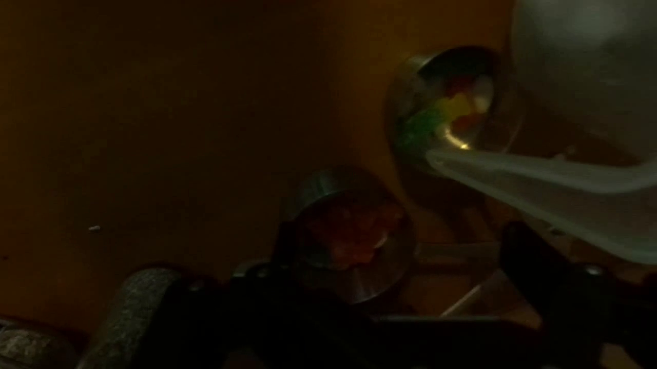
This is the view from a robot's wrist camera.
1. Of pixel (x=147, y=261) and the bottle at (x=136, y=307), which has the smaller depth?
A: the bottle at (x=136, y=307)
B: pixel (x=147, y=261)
A
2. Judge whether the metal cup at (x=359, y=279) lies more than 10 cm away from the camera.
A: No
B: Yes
B
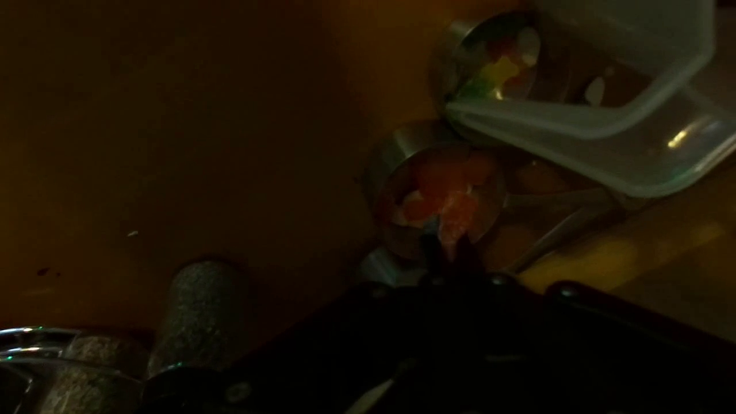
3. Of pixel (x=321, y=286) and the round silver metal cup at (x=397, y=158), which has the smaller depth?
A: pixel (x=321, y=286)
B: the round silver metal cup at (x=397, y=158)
B
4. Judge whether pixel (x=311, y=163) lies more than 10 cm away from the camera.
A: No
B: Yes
B
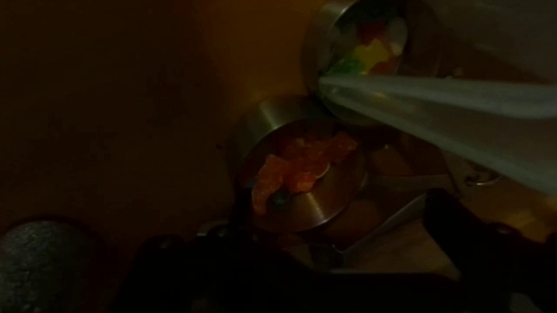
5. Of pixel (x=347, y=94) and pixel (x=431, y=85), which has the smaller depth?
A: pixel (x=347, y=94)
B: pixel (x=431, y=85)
B
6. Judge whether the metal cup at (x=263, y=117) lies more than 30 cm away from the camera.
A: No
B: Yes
A
